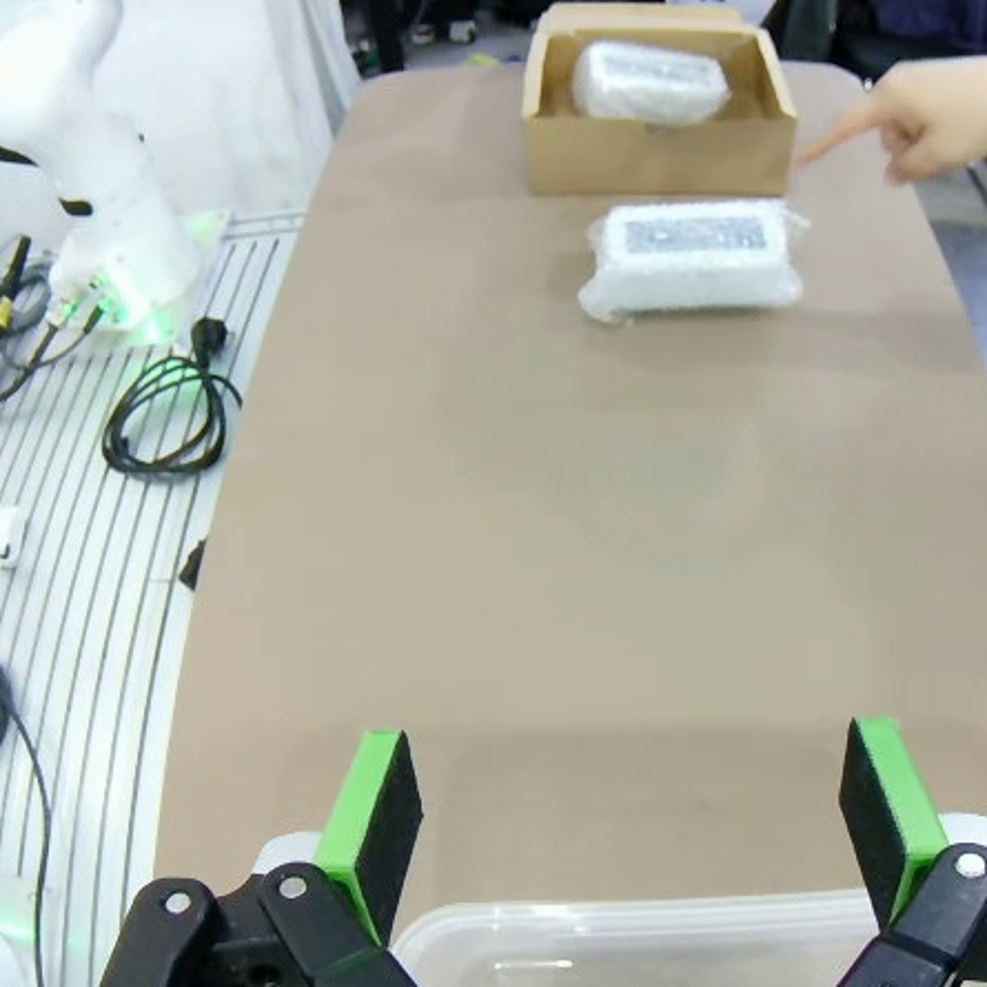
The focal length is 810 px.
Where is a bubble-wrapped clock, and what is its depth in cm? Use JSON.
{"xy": [693, 256], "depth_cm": 58.9}
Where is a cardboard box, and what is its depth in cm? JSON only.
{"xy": [653, 149], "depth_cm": 66.8}
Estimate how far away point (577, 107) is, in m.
0.753
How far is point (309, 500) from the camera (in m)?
0.546
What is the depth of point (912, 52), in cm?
188.3
